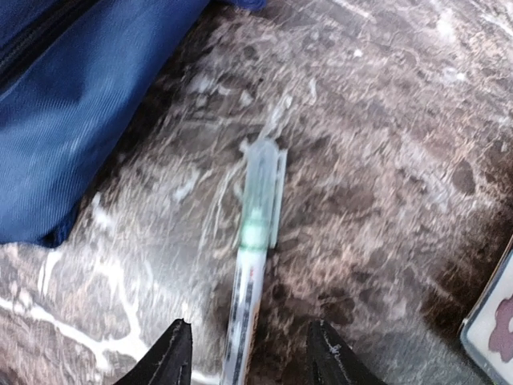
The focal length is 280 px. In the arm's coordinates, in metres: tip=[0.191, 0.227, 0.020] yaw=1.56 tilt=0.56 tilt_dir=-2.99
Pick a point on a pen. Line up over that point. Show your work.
Pen: pixel (255, 241)
Going straight down, the gripper lands at: (253, 321)
Offset right in the image ≈ 0.001 m
Offset up in the image ≈ 0.034 m
Image right, in the arm's axes = (cos(yaw), sin(yaw)) = (cos(1.56), sin(1.56)) = (0.011, 1.000)
Image up, in the arm's axes = (-sin(yaw), cos(yaw)) = (-1.000, 0.011)
Move = offset right × image right + offset up × image up = 0.001 × (0.011, 1.000) + 0.034 × (-1.000, 0.011) = (-0.034, 0.001) m
New position = tip + move = (0.191, 0.227) + (-0.034, 0.001) = (0.157, 0.228) m
Distance to move = √((-0.034)² + 0.001²) = 0.034 m
Lined up to begin with (within 0.02 m)? 0.034 ≥ 0.02, so no
